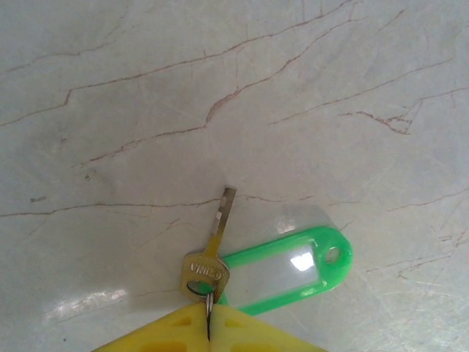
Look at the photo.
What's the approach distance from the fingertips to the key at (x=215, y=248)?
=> 0.5 inches
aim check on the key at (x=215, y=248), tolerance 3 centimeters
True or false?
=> true
